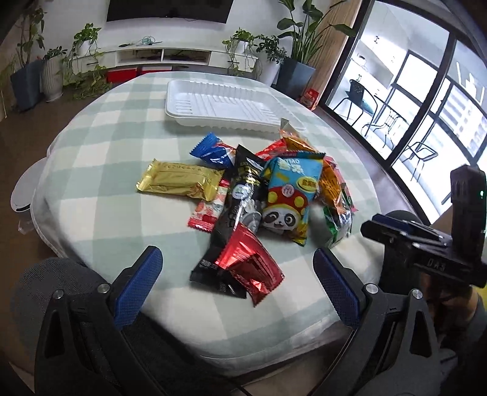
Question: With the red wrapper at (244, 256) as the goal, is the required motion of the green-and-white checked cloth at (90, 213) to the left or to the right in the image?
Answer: Right

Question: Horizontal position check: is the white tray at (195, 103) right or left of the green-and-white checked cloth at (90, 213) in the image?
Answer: Right

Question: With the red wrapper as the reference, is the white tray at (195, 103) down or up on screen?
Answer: Up

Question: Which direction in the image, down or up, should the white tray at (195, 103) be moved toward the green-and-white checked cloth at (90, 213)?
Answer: Down

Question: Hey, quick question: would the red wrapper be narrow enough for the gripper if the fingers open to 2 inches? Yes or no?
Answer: Yes

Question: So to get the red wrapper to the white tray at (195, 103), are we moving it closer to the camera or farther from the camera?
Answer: Farther

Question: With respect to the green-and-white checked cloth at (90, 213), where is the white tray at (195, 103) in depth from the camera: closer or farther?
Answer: Farther

